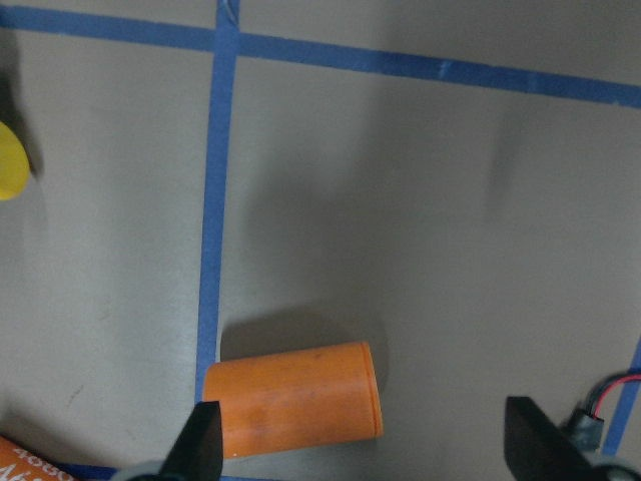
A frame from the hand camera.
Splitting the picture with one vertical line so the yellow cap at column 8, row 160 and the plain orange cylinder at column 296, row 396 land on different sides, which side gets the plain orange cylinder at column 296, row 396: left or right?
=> right
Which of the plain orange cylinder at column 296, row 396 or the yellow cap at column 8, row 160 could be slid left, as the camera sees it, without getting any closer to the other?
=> the yellow cap
